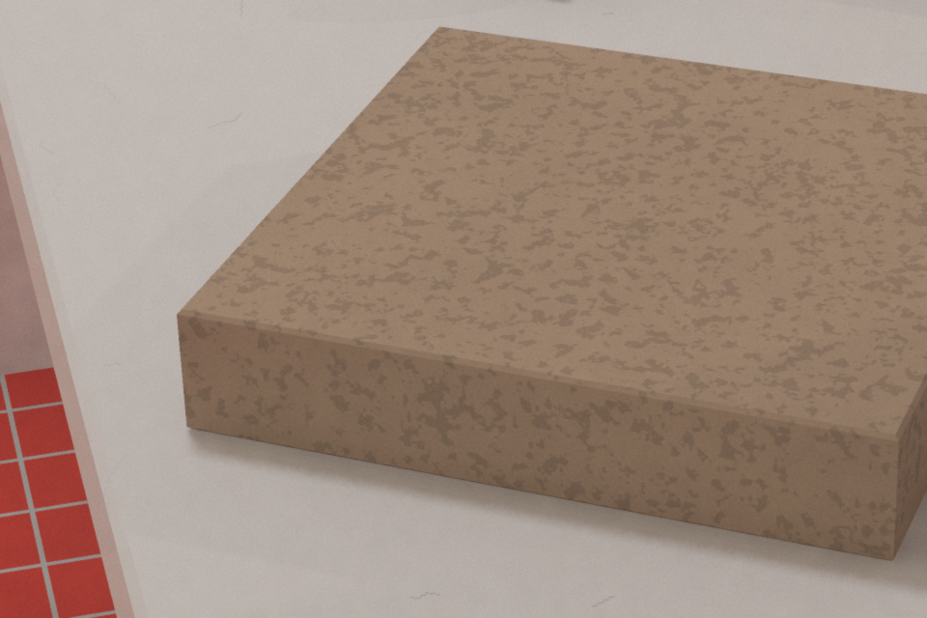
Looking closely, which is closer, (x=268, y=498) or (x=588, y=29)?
(x=268, y=498)

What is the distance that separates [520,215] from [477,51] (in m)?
0.073

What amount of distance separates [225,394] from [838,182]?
0.126m

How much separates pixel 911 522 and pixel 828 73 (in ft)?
0.591

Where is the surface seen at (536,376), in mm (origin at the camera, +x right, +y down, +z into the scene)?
(13, 12, 552)

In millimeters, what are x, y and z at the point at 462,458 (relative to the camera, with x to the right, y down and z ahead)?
(0, 27, 566)

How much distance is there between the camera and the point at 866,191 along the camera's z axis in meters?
0.605

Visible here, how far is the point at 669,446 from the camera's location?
54.8 cm

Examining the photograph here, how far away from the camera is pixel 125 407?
59.5 centimetres

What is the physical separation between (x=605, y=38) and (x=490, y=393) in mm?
189

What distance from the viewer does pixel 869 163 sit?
615mm

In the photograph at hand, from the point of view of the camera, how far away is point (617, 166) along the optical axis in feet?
2.025

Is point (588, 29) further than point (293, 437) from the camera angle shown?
Yes

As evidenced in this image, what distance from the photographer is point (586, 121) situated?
63.4 centimetres

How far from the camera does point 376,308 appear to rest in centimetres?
57.3

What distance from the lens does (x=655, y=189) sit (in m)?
0.608

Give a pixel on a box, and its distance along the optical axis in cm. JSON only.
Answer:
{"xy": [598, 292], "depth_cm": 57.5}

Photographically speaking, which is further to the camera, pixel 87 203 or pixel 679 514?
pixel 87 203
